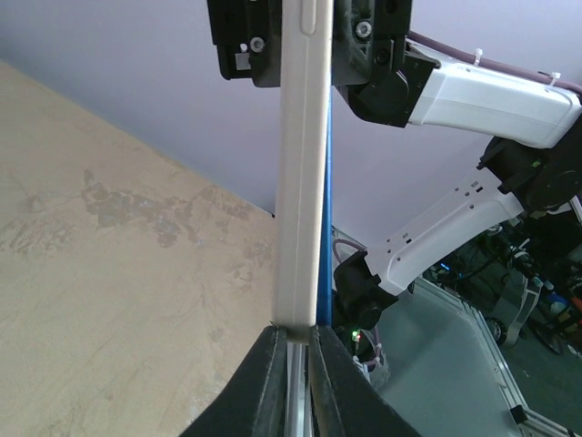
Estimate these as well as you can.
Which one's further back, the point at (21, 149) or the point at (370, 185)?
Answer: the point at (370, 185)
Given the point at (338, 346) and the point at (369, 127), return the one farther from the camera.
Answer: the point at (369, 127)
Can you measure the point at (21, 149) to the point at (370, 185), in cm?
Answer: 62.7cm
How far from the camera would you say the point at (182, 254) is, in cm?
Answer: 52.4cm
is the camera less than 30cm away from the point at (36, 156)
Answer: no
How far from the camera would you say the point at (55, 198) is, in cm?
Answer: 46.4cm
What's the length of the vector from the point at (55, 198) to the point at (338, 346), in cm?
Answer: 50.6cm
